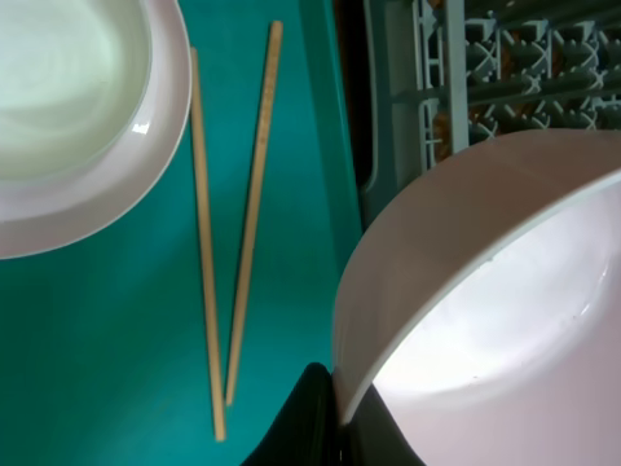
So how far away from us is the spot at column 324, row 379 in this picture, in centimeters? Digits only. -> 8.3
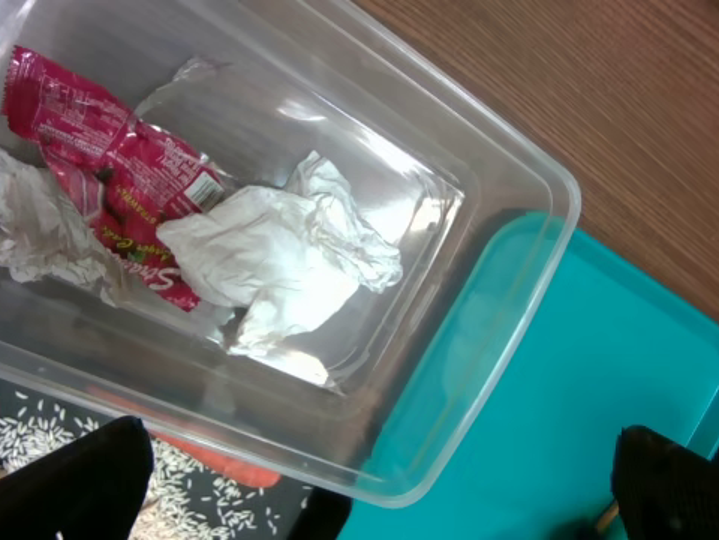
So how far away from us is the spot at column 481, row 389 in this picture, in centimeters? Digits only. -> 23.5
